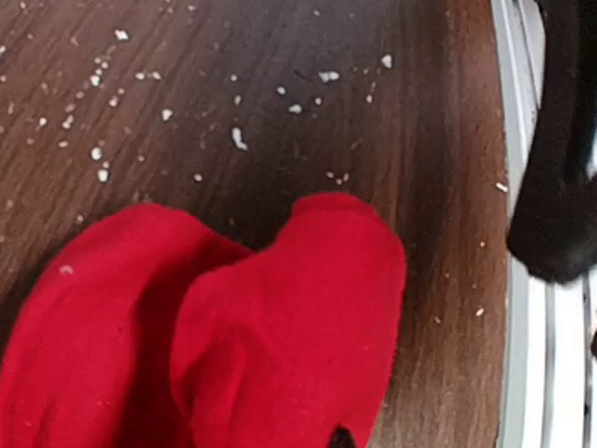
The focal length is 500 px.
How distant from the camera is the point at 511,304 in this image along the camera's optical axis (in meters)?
0.17

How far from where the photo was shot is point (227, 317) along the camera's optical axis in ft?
0.29

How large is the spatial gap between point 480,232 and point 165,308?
0.393 ft

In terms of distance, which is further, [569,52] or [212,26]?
[212,26]

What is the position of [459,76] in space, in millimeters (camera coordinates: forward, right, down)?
(206, 71, -64)

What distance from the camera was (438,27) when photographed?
8.37 inches

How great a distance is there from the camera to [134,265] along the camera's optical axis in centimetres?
10.0

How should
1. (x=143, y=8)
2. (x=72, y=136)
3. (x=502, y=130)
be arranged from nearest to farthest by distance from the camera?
1. (x=72, y=136)
2. (x=143, y=8)
3. (x=502, y=130)

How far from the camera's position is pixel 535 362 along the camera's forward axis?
167 mm

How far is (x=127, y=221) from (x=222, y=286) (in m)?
0.03

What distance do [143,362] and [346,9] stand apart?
0.495ft

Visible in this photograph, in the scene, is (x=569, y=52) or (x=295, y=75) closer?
(x=569, y=52)

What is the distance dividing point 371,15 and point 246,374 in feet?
0.53

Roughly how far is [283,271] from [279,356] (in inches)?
0.68

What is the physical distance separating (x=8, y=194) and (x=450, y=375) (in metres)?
0.13

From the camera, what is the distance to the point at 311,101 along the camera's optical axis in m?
0.16

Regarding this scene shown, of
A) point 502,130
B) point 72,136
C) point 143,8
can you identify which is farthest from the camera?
point 502,130

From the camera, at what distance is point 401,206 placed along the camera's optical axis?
0.523ft

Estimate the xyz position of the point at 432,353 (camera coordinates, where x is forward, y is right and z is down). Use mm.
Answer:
(145, 41, 39)

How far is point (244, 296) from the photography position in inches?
3.52

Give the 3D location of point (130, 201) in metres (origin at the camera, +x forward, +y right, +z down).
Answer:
(0.117, -0.041, -0.005)

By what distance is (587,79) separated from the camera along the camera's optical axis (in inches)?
3.23

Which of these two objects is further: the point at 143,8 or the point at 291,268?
the point at 143,8
